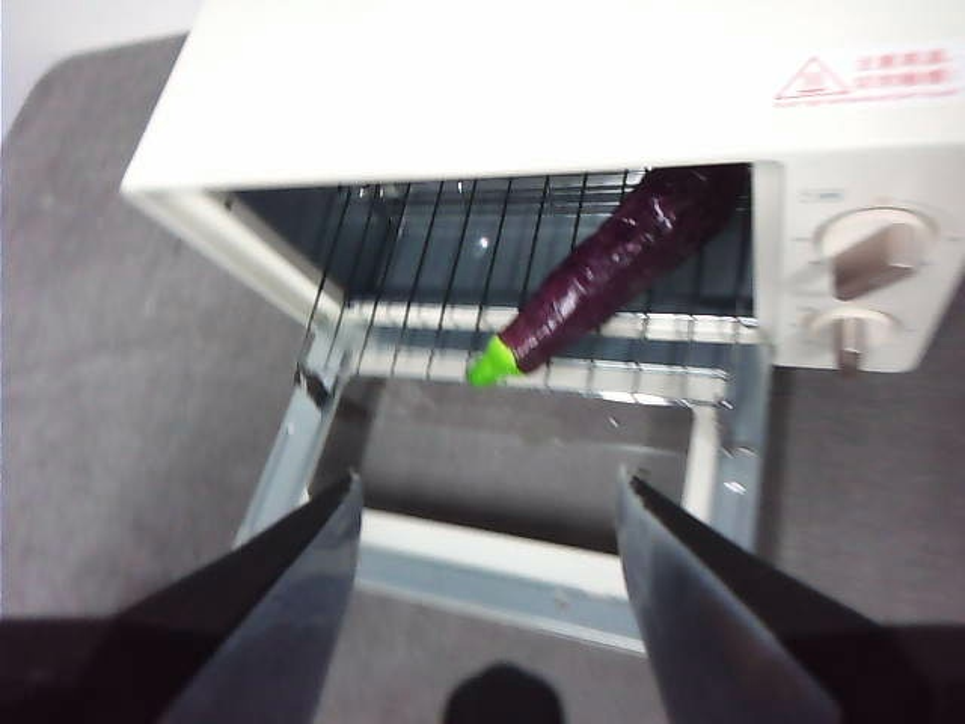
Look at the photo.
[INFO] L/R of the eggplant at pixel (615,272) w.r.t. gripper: right
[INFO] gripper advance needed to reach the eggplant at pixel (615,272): 20.3 cm
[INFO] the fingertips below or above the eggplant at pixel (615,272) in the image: below
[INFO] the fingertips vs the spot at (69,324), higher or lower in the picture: lower
